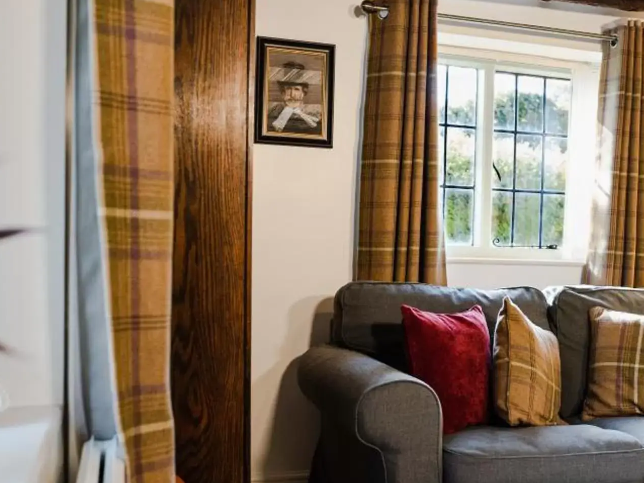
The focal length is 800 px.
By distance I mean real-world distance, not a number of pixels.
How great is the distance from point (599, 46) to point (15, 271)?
10.8ft

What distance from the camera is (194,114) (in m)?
2.20

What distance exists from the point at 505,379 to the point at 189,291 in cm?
115

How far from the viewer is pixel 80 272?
1.44 m

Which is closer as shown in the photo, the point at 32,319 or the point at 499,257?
the point at 32,319

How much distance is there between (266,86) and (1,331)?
2311 millimetres

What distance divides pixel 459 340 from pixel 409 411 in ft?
1.61

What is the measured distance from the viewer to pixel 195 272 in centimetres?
217

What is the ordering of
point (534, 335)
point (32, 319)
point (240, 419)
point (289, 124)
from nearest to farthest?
point (32, 319)
point (240, 419)
point (534, 335)
point (289, 124)

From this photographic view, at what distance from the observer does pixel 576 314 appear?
313cm

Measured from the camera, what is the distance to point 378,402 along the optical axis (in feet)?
7.50

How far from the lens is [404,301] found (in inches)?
119

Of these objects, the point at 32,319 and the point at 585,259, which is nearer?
the point at 32,319

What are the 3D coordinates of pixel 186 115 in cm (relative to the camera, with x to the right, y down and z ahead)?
(-35, -32, 219)

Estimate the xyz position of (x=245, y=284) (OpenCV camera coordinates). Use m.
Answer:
(-0.20, 0.12, 2.21)

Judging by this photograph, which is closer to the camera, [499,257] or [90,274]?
[90,274]

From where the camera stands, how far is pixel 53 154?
143cm

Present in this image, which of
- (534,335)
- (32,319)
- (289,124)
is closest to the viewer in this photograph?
(32,319)

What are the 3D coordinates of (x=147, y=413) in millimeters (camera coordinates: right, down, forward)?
(-300, 303, 1430)

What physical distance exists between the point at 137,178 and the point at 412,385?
3.84ft

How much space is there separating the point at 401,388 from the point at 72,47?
128 cm

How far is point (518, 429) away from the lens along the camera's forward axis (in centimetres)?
259

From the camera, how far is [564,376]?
3.00 metres
